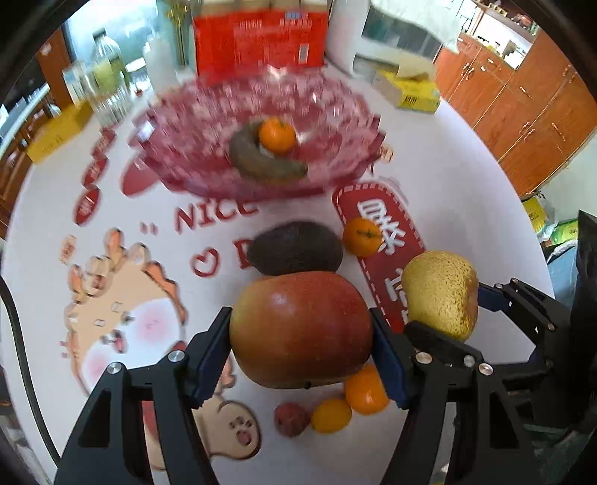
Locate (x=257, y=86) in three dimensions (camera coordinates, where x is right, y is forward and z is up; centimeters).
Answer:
(-6.0, 27.4, 24.9)

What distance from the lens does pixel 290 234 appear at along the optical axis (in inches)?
7.08

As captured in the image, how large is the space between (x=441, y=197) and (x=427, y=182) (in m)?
0.03

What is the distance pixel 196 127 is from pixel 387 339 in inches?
12.23

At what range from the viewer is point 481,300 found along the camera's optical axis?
0.445ft

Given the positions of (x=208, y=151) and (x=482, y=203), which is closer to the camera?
(x=208, y=151)

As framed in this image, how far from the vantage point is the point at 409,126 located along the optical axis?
350 millimetres

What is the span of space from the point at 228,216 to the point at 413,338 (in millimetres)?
202

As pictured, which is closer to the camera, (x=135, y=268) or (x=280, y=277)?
(x=280, y=277)

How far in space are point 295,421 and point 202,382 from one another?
11.8 cm

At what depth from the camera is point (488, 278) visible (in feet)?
0.82

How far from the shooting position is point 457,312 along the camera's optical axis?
10.7cm

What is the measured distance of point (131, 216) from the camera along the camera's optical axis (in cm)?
21.5

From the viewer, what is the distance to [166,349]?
173 millimetres

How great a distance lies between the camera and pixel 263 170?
0.682ft

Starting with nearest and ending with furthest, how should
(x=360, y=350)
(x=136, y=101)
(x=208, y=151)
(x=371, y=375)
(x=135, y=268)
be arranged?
(x=360, y=350)
(x=371, y=375)
(x=135, y=268)
(x=208, y=151)
(x=136, y=101)

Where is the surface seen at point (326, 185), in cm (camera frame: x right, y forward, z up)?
(2.3, 17.6, 5.3)
